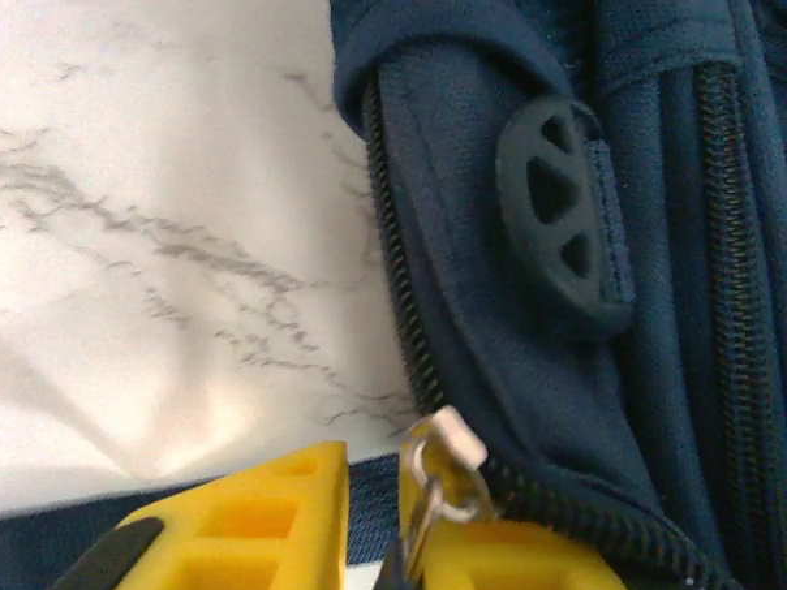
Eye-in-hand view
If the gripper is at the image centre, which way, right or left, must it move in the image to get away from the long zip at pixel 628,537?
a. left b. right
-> a.
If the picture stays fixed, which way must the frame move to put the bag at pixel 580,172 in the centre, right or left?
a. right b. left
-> a.
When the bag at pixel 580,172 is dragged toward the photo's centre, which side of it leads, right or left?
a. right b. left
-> b.
